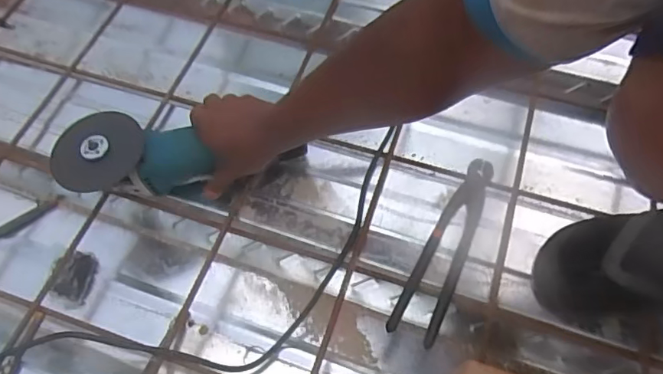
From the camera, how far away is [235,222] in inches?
23.31

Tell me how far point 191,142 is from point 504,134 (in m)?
0.45

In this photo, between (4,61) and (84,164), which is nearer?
(84,164)

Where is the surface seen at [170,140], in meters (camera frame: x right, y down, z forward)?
(-0.179, -0.051, 0.573)

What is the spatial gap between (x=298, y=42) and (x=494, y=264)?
1.320 ft

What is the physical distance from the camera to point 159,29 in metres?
0.79

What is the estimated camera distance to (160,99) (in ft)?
2.21

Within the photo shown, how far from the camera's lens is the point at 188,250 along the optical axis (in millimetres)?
626

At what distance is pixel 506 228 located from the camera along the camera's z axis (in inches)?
23.07

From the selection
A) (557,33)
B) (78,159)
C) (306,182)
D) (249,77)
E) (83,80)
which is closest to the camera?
(557,33)

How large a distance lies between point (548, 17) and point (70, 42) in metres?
0.73

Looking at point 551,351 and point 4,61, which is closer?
point 551,351

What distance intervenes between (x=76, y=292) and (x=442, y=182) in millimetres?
441

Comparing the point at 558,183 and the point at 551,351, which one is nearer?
the point at 551,351

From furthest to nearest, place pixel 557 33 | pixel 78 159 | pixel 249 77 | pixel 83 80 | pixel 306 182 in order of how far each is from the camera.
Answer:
1. pixel 249 77
2. pixel 83 80
3. pixel 306 182
4. pixel 78 159
5. pixel 557 33

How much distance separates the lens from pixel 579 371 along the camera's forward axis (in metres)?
0.54

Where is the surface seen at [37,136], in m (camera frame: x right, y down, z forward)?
(-0.371, -0.064, 0.652)

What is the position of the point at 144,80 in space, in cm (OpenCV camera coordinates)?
(-27.3, -15.5, 75.2)

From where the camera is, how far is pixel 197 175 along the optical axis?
0.58m

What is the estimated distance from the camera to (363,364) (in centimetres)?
56.0

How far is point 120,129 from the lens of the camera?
0.56 meters

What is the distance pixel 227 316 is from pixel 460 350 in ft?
0.86

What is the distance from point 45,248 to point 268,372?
30.9cm
